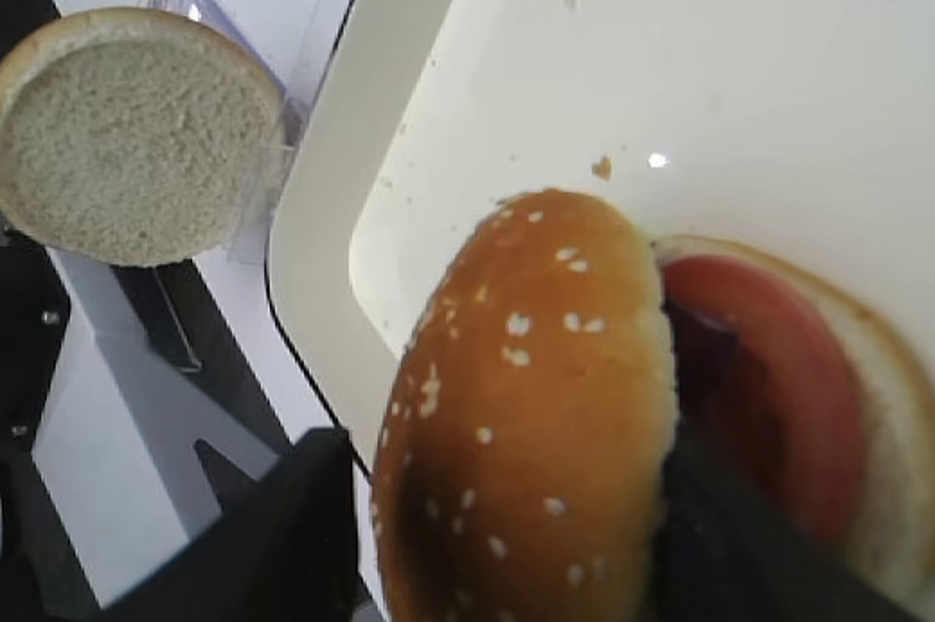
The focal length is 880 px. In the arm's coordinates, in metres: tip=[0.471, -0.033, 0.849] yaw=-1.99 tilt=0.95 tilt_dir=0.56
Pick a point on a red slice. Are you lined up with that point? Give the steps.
Red slice: pixel (772, 389)
Where the gripper would land if it went straight down: (503, 498)
Gap right in the picture ≈ 0.011 m
Gap up in the picture ≈ 0.014 m
Picture right, in the arm's axes = (cos(yaw), sin(yaw)) = (cos(-1.99), sin(-1.99)) = (-0.407, -0.913)
Picture up, in the arm's axes = (-sin(yaw), cos(yaw)) = (0.913, -0.407)
Move = gap right · picture right + gap up · picture up = 0.011 · (-0.407, -0.913) + 0.014 · (0.913, -0.407) = (0.008, -0.016) m
Goal = tip + move = (0.471, -0.033) + (0.008, -0.016) = (0.479, -0.049) m
Distance to move = √(0.008² + (-0.016)²) = 0.018 m
Lined up (within 0.02 m)? 0.018 < 0.02, so yes
